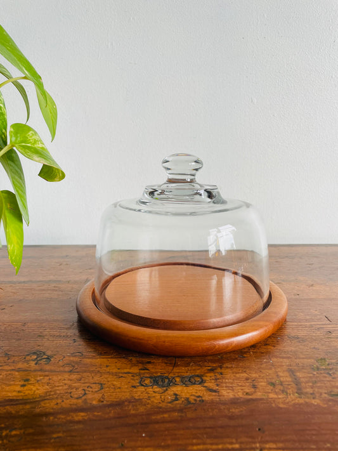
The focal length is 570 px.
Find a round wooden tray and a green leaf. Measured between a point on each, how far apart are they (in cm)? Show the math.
Round wooden tray: at (163, 326), depth ≈ 59.6 cm
Green leaf: at (35, 151), depth ≈ 51.7 cm
Gap in the image plane ≈ 20.8 cm
Depth gap = 59.6 − 51.7 = 7.9 cm
Total distance = √(gap in the image plane² + depth gap²) = √(20.8² + 7.9²) = 22.2 cm
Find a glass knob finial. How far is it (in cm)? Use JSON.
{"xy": [181, 167], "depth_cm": 66.8}
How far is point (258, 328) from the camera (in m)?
0.59
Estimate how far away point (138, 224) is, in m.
0.64
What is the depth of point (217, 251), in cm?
64.0
